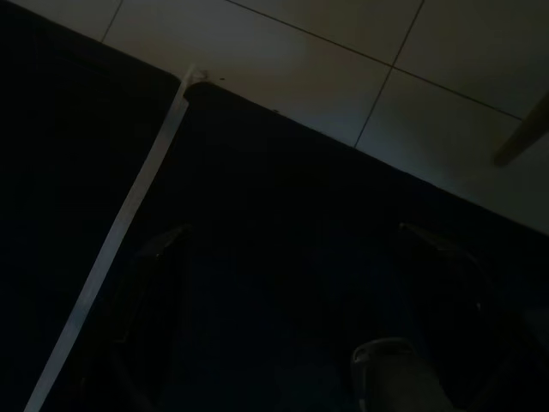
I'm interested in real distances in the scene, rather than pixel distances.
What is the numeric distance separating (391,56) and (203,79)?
0.401 metres

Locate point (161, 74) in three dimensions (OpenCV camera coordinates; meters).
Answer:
(-0.241, -0.283, 0.730)

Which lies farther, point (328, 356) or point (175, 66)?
point (175, 66)

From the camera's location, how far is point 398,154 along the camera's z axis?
2.284ft

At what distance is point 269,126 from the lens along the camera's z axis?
2.304ft

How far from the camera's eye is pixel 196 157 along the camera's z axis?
698 millimetres

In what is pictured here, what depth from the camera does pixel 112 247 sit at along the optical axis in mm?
680

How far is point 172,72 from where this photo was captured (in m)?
0.736

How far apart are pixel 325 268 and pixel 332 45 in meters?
0.467

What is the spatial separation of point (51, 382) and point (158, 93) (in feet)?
1.991

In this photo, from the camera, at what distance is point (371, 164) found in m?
0.688

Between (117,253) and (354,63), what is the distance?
0.625 meters

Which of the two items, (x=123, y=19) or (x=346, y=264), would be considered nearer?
(x=346, y=264)

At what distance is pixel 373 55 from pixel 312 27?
14.4 cm

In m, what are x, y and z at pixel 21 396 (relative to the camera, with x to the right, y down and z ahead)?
(-0.493, 0.370, 0.665)

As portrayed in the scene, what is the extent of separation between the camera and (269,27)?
74.0 cm

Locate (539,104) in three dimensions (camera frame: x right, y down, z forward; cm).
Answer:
(39.1, -15.1, 49.9)

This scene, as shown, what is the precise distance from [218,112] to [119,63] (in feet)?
0.828

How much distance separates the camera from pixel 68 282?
26.90 inches

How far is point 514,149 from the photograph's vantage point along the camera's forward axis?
613 millimetres
